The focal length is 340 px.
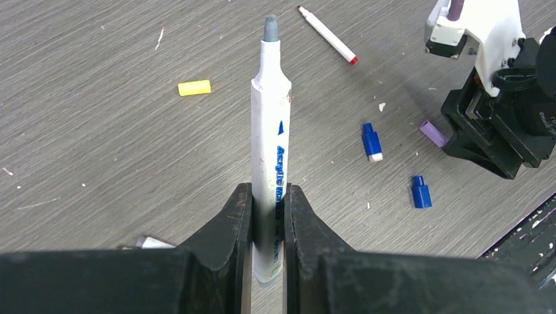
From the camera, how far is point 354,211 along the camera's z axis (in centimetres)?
35.1

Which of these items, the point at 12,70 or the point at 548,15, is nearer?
the point at 12,70

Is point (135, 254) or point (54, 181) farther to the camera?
point (54, 181)

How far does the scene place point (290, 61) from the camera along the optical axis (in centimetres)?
35.8

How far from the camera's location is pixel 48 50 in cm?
32.1

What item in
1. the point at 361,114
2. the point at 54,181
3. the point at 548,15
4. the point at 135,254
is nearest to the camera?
the point at 135,254

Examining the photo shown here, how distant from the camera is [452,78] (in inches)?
15.22

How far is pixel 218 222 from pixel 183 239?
24.3 cm

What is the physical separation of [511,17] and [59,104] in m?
0.380

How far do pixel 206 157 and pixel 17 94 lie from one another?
185 millimetres

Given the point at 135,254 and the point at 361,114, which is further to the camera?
the point at 361,114

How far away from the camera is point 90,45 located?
0.327 metres

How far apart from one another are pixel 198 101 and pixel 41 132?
0.148m

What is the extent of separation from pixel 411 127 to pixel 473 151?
0.069 metres

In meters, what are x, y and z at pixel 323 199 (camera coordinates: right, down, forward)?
(0.046, 0.043, 0.348)

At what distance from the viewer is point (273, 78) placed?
0.319 feet

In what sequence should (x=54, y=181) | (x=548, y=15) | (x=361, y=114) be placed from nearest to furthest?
1. (x=54, y=181)
2. (x=361, y=114)
3. (x=548, y=15)

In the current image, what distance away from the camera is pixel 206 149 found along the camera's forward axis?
33.4 centimetres

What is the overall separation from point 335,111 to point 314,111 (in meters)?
0.023

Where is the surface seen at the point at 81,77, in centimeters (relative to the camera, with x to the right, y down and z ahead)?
(-18.9, -7.7, 32.3)

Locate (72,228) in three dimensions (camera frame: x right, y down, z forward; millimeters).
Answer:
(-187, 66, 307)

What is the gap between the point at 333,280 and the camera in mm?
37

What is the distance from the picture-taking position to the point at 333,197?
0.349 metres
